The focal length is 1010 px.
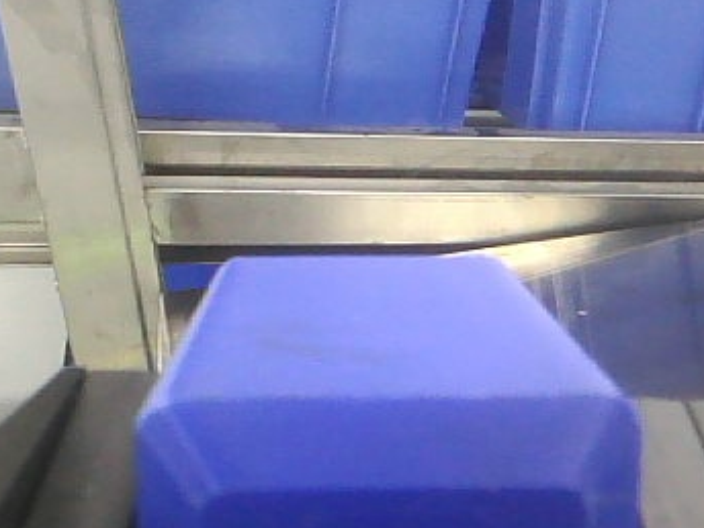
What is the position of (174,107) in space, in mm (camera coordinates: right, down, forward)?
(-128, -114, 731)

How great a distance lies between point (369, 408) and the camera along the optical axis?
0.08 meters

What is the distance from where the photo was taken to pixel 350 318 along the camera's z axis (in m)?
0.09

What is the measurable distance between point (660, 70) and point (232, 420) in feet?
2.44

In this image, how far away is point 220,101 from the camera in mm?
738

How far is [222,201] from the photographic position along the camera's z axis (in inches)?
26.07

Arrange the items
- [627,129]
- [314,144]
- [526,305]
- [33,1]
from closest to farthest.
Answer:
[526,305] < [33,1] < [314,144] < [627,129]

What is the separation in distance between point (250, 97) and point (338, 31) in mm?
81

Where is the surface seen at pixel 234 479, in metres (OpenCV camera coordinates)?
(-0.009, 0.016, 0.074)

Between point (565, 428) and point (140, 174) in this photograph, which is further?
point (140, 174)

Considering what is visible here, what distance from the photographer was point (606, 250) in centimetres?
70.3

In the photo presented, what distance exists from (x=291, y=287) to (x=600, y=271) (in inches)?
23.39

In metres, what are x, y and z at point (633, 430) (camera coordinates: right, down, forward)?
(0.021, 0.013, 0.078)

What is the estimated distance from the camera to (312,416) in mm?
76

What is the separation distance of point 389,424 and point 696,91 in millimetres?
758

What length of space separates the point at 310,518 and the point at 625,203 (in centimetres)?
69.8

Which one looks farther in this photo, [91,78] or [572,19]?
[572,19]

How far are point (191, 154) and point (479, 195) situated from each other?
0.662ft

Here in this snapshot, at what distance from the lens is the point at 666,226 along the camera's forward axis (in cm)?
74.0

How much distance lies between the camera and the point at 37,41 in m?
0.59

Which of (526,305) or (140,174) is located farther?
(140,174)

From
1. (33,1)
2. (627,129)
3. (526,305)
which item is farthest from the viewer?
(627,129)

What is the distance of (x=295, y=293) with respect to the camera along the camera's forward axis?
0.10 meters
